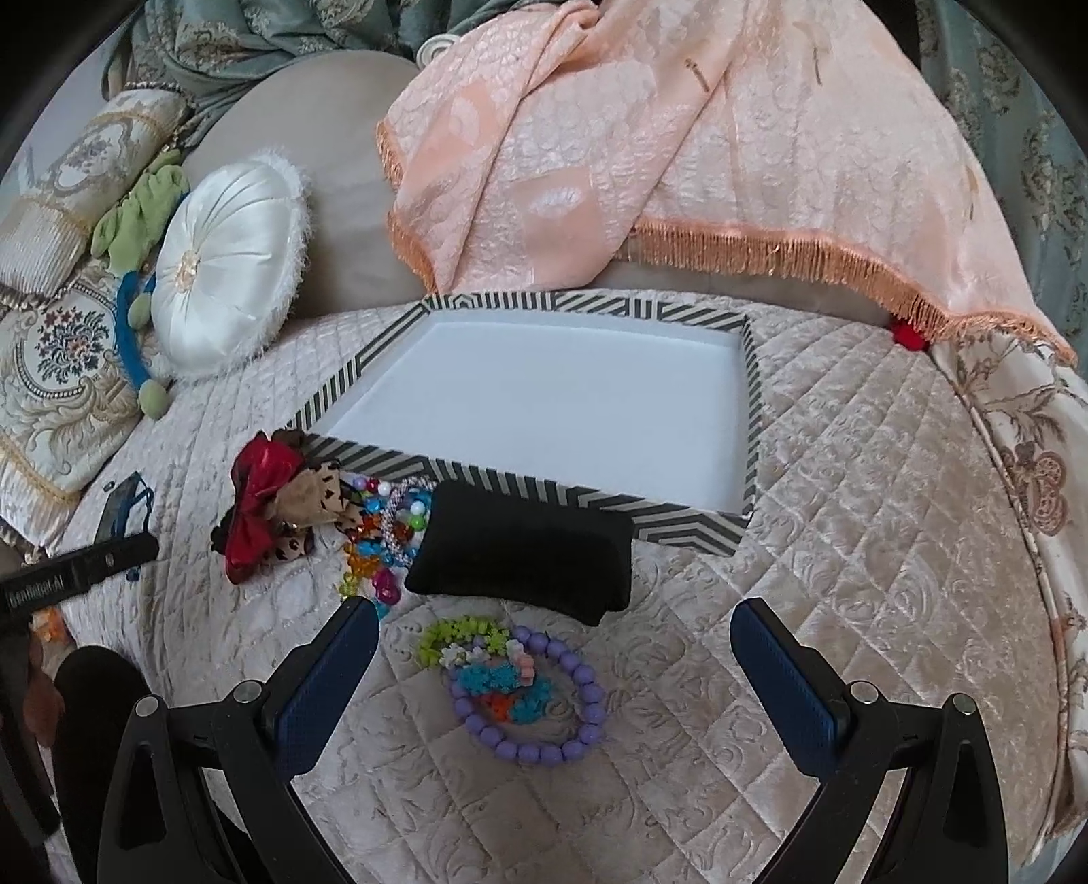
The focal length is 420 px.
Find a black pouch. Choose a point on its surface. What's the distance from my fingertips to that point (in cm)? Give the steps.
Where the fingertips would meet: pixel (551, 598), depth: about 12.9 cm
Black pouch: pixel (564, 559), depth: about 18.4 cm
Ahead = object depth - fingertip depth = 18.4 - 12.9 = 5.5 cm
Right of the fingertips: about 0.6 cm
Down from the fingertips: about -0.2 cm
Distance = sqrt(ahead^2 + right^2 + down^2) = sqrt(5.5^2 + 0.6^2 + (-0.2)^2) = 5.5 cm
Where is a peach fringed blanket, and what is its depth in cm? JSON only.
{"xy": [670, 164], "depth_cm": 33.2}
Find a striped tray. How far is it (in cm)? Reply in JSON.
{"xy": [715, 532], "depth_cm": 19.5}
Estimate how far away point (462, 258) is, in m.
0.479
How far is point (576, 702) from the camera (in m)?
0.165
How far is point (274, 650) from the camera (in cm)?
19.3
